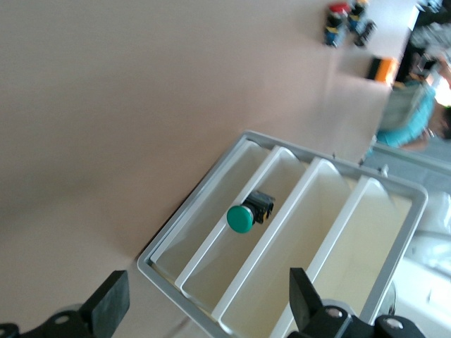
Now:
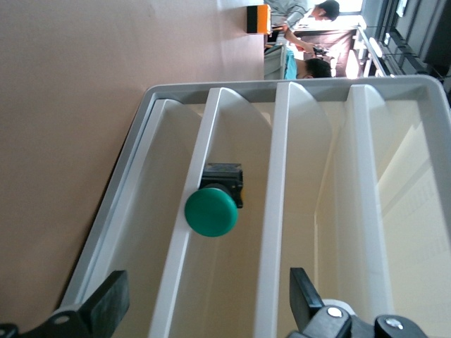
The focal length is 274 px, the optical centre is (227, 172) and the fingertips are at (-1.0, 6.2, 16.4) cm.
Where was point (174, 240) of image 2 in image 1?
[216, 226]
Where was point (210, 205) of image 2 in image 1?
[239, 215]
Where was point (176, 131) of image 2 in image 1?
[252, 161]
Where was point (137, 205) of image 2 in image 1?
[210, 199]
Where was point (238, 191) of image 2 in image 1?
[262, 214]
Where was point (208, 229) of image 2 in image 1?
[236, 227]
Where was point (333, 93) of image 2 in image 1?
[353, 174]
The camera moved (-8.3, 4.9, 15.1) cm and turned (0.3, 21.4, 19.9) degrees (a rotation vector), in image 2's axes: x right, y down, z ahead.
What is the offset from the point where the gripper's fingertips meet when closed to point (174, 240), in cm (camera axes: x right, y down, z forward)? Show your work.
Same point in image 1: (216, 226)
Lens distortion: small
With the camera's turn undone = (216, 226) rotated by (-0.3, -21.4, -19.9) degrees = (131, 251)
Parallax in x = 131 − 174 = -43 px
Pixels from centre = 131 − 227 = -96 px
Depth = (focal length × move right − pixels from centre × move ahead) ÷ parallax = (274 × (-8.3) − (-96) × 15.1) ÷ (-43) = (-2274.2 − (-1449.6)) ÷ (-43) = -824.6 ÷ (-43) = 19.2 cm
Right of the camera = (x − centre x) × depth ÷ focal length = (174 − 227) × 19.2 ÷ 274 = -3.7 cm
Down from the camera = (y − centre y) × depth ÷ focal length = (240 − 172) × 19.2 ÷ 274 = 4.8 cm
Offset = (right, down, depth) − fingertips = (-3.7, 4.8, 19.2) − (-1.0, 6.2, 16.4) = (-2.7, -1.4, 2.8) cm
Would closing now pinch that exact spot? no
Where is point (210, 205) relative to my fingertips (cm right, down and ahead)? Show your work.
Same point in image 1: (239, 215)
Lens distortion: small
With the camera's turn undone = (239, 215) rotated by (-0.3, -21.4, -19.9) degrees = (151, 230)
Parallax in x = 151 − 210 = -59 px
Pixels from centre = 151 − 227 = -76 px
Depth = (focal length × move right − pixels from centre × move ahead) ÷ parallax = (274 × (-8.3) − (-76) × 15.1) ÷ (-59) = (-2274.2 − (-1147.6)) ÷ (-59) = -1126.6 ÷ (-59) = 19.1 cm
Right of the camera = (x − centre x) × depth ÷ focal length = (210 − 227) × 19.1 ÷ 274 = -1.2 cm
Down from the camera = (y − centre y) × depth ÷ focal length = (205 − 172) × 19.1 ÷ 274 = 2.3 cm
Offset = (right, down, depth) − fingertips = (-1.2, 2.3, 19.1) − (-1.0, 6.2, 16.4) = (-0.2, -3.9, 2.7) cm
Would closing now pinch that exact spot? no
